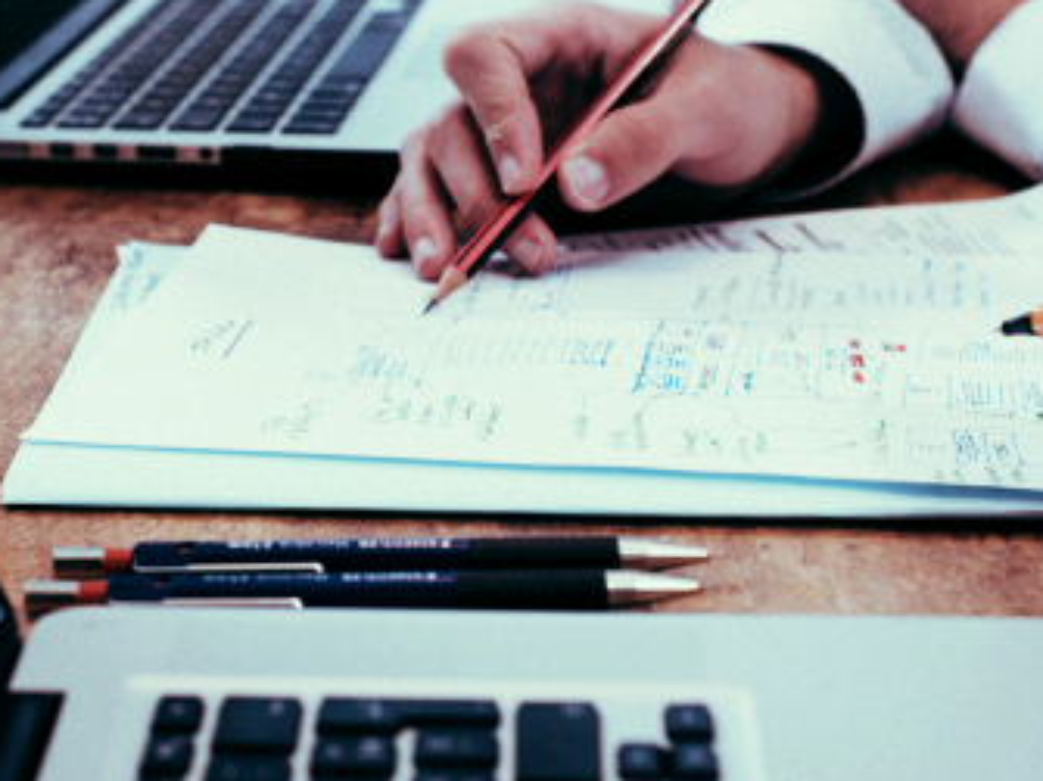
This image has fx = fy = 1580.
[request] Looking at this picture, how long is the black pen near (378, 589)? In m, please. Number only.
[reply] 0.14
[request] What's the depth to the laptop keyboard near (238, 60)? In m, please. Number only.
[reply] 0.58
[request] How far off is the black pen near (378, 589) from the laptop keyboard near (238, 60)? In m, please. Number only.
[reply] 0.29
